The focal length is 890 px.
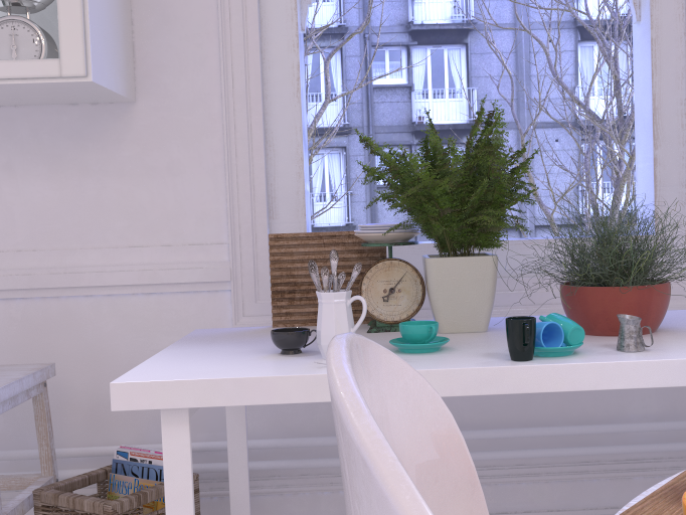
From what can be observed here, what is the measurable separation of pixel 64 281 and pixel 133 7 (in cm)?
79

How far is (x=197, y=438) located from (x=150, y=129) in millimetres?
891

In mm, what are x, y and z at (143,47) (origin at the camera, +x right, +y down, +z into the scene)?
(-558, -589, 2558)

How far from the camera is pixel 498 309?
2.54m

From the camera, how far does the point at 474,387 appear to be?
155 centimetres

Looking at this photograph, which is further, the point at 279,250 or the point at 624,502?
the point at 624,502

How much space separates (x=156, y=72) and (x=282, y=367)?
1.24 metres

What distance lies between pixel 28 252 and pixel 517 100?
395 cm

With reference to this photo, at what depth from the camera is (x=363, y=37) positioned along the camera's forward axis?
584 centimetres

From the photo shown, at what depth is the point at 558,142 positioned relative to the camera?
5.83 m

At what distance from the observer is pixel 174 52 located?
256 centimetres

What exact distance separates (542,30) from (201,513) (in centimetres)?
426

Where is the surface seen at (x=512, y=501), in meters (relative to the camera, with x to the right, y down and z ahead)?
(0.49, 0.71, 2.56)

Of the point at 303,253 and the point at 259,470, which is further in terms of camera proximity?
the point at 259,470

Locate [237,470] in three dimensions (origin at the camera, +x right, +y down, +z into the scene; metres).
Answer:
(-0.26, 0.54, 2.27)

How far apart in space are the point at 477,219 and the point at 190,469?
784 millimetres

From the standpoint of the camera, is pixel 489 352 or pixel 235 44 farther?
pixel 235 44

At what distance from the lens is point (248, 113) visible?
8.38 feet

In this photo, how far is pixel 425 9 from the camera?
582 centimetres

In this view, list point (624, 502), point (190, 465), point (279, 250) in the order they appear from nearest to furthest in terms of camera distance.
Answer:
point (190, 465)
point (279, 250)
point (624, 502)

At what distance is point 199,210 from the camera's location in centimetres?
257

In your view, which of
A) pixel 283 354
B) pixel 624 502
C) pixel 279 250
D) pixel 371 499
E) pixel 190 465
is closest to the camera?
pixel 371 499

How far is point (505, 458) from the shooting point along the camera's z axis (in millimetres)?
2508
